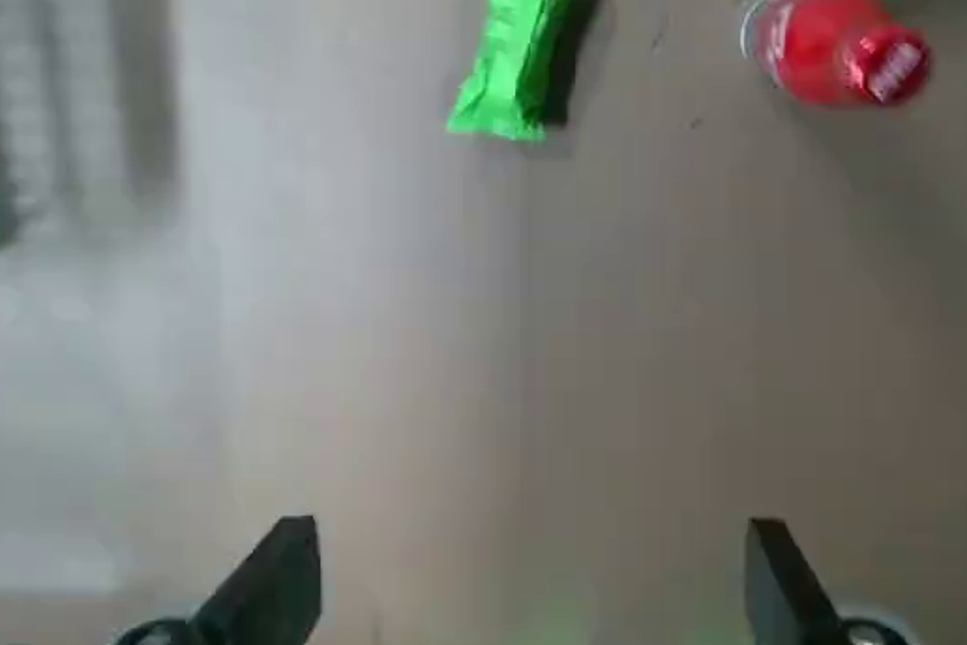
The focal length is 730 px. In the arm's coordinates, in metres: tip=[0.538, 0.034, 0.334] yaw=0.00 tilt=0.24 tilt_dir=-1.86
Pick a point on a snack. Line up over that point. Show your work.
Snack: at (518, 27)
Going straight down, the gripper lands at: (601, 182)
Error right in the picture ~ -0.043 m
Error up in the picture ~ 0.095 m
Picture right, in the arm's axes = (cos(yaw), sin(yaw)) = (cos(0.00), sin(0.00)) = (1.000, 0.000)
Picture up, in the arm's axes = (-sin(yaw), cos(yaw)) = (0.000, 1.000)
Move = error right * picture right + error up * picture up = -0.043 * (1.000, 0.000) + 0.095 * (0.000, 1.000) = (-0.043, 0.095) m
Goal = tip + move = (0.538, 0.034) + (-0.043, 0.095) = (0.495, 0.129) m
Length of the move = sqrt((-0.043)**2 + 0.095**2) = 0.104 m
Lined up before the move (within 0.02 m)? 0.104 >= 0.02, so no
